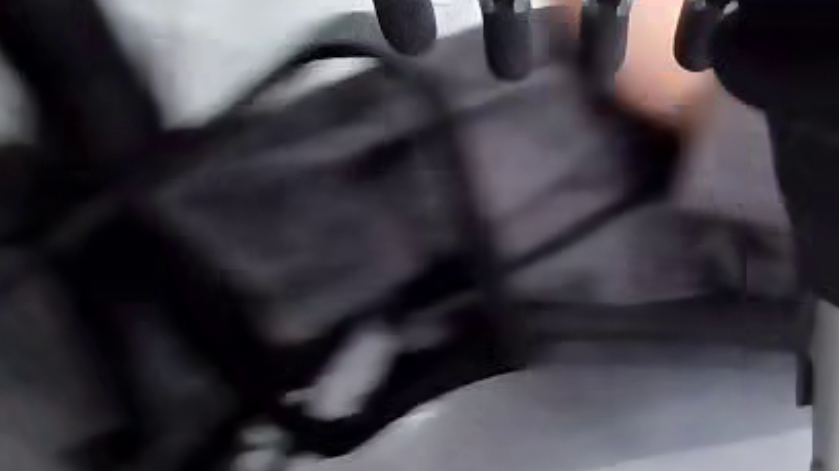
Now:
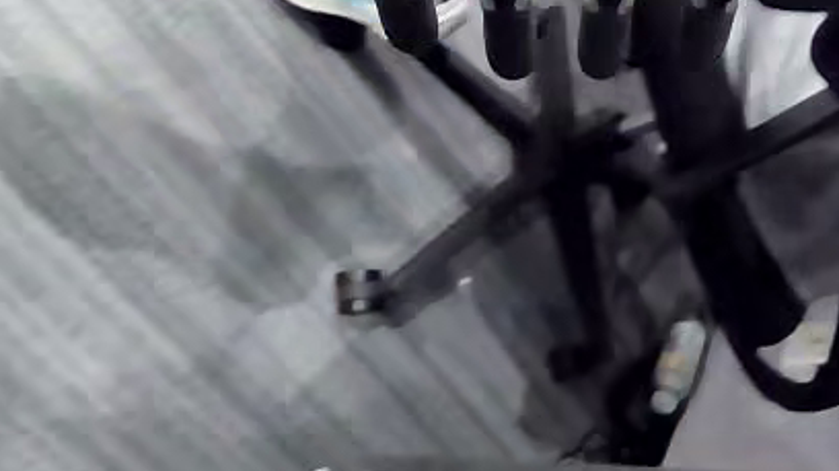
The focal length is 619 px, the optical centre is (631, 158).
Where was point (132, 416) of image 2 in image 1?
out of view
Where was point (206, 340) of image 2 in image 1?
out of view
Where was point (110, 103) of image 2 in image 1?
out of view
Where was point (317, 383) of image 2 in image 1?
out of view
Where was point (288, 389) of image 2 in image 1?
out of view
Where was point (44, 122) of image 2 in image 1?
out of view
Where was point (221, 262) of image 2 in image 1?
out of view
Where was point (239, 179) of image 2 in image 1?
out of view
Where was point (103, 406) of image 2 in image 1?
out of view
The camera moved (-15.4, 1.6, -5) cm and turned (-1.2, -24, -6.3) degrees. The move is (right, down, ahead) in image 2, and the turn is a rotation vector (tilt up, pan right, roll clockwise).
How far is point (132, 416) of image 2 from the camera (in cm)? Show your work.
Same point in image 1: out of view, so can't triangulate
Depth by eye ≈ 58.0 cm
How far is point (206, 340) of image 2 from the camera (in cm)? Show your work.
Same point in image 1: out of view, so can't triangulate
Depth by eye ≈ 62.0 cm
